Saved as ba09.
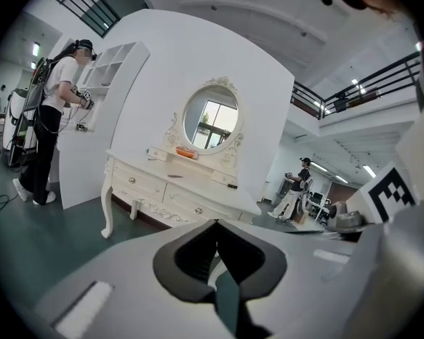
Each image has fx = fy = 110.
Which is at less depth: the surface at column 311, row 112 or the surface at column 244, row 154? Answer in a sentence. The surface at column 244, row 154 is nearer the lens.
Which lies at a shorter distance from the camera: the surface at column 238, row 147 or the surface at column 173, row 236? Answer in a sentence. The surface at column 173, row 236 is the nearer one.
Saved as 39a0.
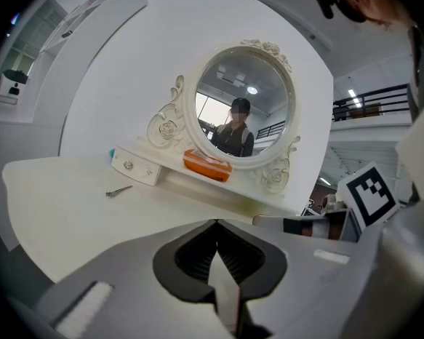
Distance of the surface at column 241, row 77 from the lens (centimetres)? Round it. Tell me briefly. 41 cm, roughly.
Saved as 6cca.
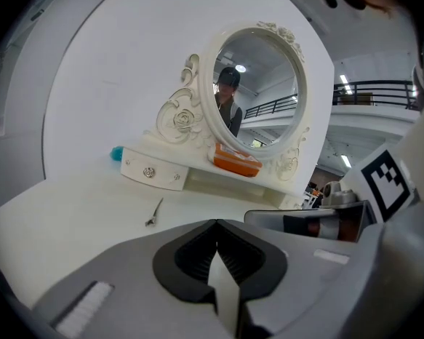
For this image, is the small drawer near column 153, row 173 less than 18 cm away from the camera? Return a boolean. false
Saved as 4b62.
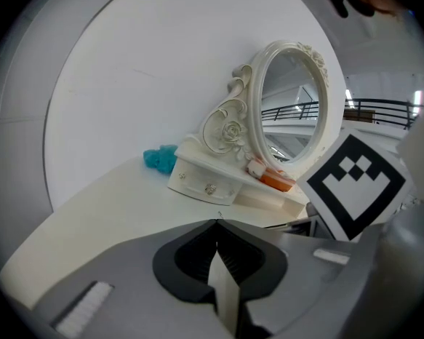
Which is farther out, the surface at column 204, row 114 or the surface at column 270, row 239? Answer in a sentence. I think the surface at column 204, row 114.
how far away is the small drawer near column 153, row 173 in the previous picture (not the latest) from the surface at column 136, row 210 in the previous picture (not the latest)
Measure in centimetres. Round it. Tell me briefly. About 10 cm, straight-line.
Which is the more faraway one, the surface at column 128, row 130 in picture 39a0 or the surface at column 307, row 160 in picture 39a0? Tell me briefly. Farther: the surface at column 307, row 160 in picture 39a0
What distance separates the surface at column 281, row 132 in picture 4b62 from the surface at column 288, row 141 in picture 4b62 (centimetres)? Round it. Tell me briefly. Just about 65 cm.
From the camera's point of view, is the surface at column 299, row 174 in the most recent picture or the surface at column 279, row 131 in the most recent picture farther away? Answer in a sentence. The surface at column 279, row 131 in the most recent picture lies farther out.
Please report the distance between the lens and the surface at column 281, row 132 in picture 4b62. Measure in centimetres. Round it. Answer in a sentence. Its depth is about 326 cm.
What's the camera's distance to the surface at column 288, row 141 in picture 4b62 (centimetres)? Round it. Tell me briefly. Approximately 357 cm.
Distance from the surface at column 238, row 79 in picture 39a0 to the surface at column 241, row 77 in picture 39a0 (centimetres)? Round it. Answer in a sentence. It comes to 2 cm.
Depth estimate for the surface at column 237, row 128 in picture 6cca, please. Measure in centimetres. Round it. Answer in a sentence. It's roughly 40 cm from the lens.
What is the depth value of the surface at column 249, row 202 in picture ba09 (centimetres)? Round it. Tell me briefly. Looks like 57 cm.
